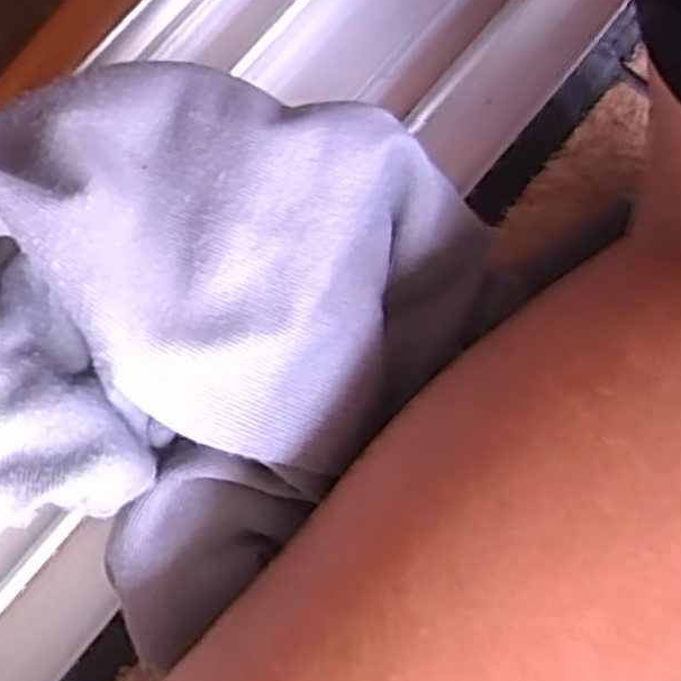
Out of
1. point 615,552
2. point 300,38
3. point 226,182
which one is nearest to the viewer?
point 615,552

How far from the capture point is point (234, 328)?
0.488 feet

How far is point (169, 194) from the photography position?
15.2cm

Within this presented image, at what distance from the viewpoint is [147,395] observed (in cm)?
14.4

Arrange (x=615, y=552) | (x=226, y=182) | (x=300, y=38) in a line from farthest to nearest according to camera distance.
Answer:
(x=300, y=38), (x=226, y=182), (x=615, y=552)

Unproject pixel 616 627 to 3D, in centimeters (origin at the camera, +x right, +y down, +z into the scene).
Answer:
(3.8, 3.9, 12.4)

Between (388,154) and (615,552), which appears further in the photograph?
(388,154)

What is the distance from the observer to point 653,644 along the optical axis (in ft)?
0.409

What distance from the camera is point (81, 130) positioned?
0.149m

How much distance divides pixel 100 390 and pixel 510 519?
0.253 ft

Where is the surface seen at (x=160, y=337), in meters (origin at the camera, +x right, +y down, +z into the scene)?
(-0.031, -0.001, 0.143)

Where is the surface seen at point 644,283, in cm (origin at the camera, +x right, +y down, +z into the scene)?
(5.2, -1.0, 14.6)

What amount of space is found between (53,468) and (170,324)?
34 millimetres

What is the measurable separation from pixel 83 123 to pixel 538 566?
10.6 centimetres

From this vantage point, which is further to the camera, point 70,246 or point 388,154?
point 388,154

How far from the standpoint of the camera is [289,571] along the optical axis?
15.6cm

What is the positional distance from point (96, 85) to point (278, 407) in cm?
6.9

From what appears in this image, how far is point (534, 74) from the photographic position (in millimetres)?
211

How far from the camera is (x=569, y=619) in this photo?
0.411 ft

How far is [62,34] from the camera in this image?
0.245 m

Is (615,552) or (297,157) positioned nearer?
(615,552)

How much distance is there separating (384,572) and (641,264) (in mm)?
69

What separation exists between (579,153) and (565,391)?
9.2 centimetres
